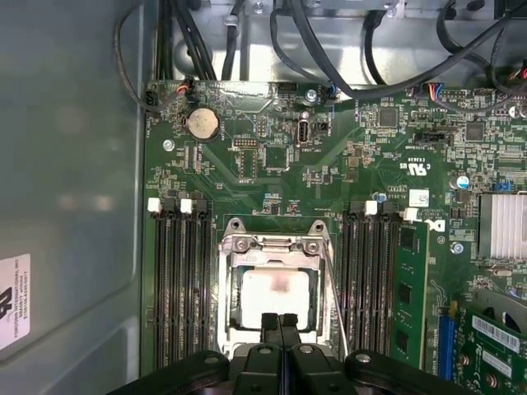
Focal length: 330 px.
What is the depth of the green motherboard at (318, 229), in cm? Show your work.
Physical size ≈ 22.5 cm
Opposite edges: (144, 227), (480, 232)
Size in the image = √((480 - 144)² + (232 - 227)²) = 336 px
Depth = focal length × physical size / size in the image = 330 × 22.5 / 336 = 22.1 cm
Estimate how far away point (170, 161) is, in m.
0.219
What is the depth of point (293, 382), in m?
0.109
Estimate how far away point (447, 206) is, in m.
0.217
